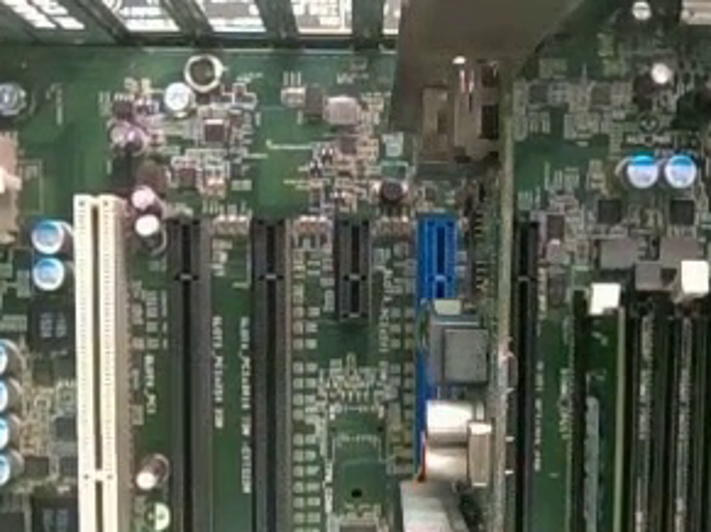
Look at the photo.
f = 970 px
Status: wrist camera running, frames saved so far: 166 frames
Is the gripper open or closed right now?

I can't tell, because no gripper fingers are clearly visible in the picture.

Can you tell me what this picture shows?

It shows a close view of a green computer circuit board with white, black and blue expansion slots, many small components, and a card standing upright in the board.

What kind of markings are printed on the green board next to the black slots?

There is small white lettering printed alongside them.

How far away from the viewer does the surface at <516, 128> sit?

243 millimeters

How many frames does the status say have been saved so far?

166 frames

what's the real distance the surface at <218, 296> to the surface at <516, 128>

86 millimeters

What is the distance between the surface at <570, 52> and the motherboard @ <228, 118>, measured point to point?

87 millimeters

